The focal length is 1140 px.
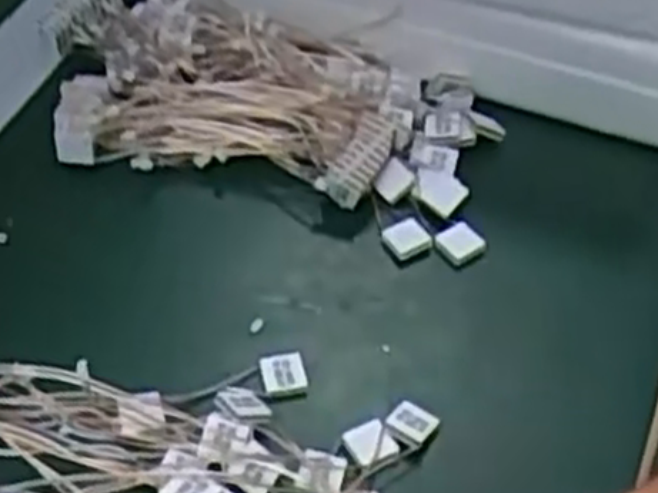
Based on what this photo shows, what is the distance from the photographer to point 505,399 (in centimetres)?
44.2

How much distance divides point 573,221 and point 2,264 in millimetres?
233

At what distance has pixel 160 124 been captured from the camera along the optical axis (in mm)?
471

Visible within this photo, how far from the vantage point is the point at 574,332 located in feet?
1.50

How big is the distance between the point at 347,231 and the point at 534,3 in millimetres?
122

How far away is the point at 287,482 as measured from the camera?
37.8 cm

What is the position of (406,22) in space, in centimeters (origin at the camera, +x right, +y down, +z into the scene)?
(3.3, -9.7, 49.3)

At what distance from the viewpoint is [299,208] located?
47.0 cm

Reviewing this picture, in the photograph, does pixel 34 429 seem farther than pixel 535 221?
No

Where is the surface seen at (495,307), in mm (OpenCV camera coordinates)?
(67, 24, 453)

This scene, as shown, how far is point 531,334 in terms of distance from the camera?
453 millimetres

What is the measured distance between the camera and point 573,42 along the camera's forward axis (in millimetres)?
480

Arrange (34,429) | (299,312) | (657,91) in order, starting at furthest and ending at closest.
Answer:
(657,91) → (299,312) → (34,429)

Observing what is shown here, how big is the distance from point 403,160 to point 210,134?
80 millimetres

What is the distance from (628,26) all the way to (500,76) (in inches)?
2.39

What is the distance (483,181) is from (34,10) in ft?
0.70

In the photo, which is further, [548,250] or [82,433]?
[548,250]

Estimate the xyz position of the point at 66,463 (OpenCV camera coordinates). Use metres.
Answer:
(-0.087, 0.072, 0.374)

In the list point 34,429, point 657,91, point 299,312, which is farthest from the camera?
point 657,91

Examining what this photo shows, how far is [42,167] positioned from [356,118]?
0.426 ft

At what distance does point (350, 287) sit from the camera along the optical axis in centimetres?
44.2

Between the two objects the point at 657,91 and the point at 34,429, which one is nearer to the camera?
the point at 34,429

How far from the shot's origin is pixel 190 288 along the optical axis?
46.4 cm
